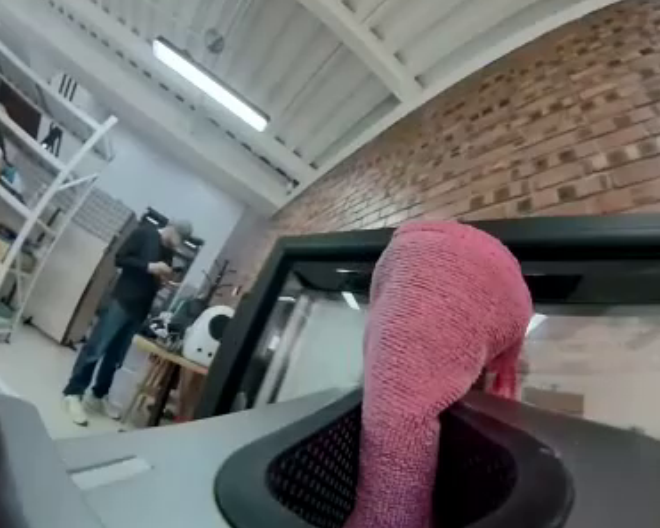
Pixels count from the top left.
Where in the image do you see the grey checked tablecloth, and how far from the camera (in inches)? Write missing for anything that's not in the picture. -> missing
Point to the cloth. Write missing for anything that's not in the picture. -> column 440, row 304
